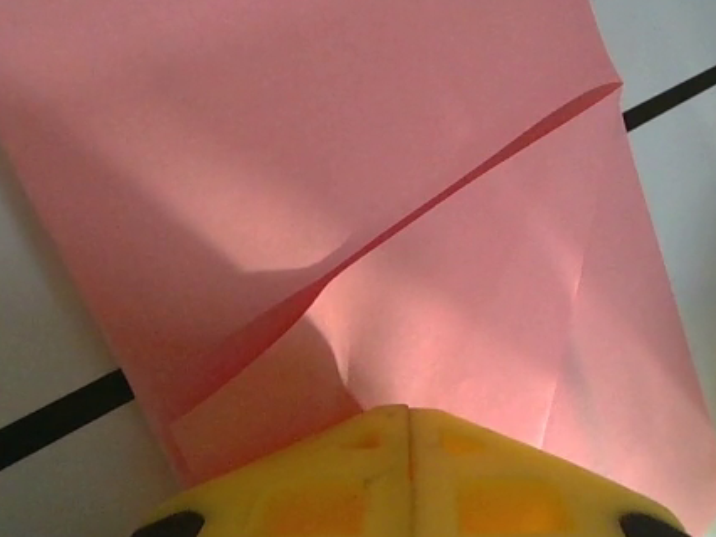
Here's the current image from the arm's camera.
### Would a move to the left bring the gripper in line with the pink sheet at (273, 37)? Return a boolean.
true

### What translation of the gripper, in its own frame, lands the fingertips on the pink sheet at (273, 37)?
left 0.017 meters; up 0.053 meters; forward 0.016 meters

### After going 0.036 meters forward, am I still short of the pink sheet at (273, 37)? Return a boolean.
false

